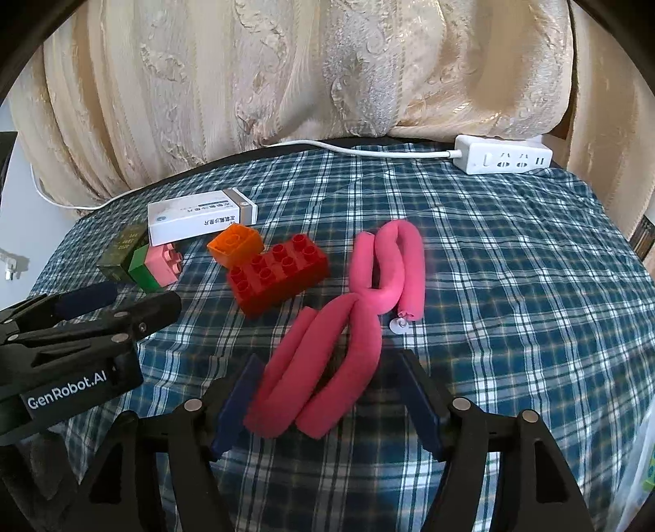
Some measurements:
Operator: Range to point <154, 345>, in inches?
Robot: Roughly 5.9 inches
Operator: Find the distance between point <157, 305> and point <154, 345>. Give it in inches.
Robot: Roughly 2.5 inches
Operator: what depth is point <346, 298> at
Give it in inches.
Robot: Roughly 5.0 inches
Operator: What's the range from the camera to point <170, 226>, in inches?
Robot: Roughly 6.9 inches
Operator: How far does point <346, 359> lie from the point of view of this shot, in inches?
Robot: Roughly 4.4 inches
